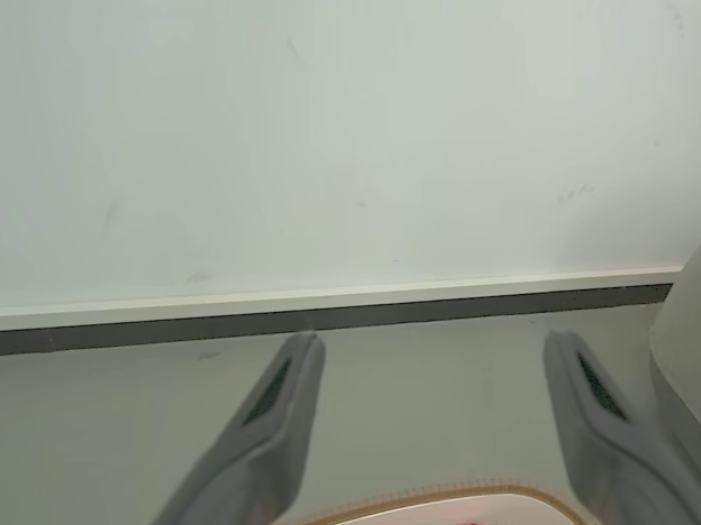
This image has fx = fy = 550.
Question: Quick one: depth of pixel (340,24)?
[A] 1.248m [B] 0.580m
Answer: B

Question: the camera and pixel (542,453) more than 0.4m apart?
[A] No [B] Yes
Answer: B

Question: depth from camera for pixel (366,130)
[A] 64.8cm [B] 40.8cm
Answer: A

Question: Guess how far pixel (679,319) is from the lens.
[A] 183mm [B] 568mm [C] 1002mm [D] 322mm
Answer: B

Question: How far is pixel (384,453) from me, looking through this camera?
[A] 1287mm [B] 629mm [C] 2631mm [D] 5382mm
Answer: B

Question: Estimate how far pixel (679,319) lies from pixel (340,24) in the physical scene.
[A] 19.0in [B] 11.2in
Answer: A

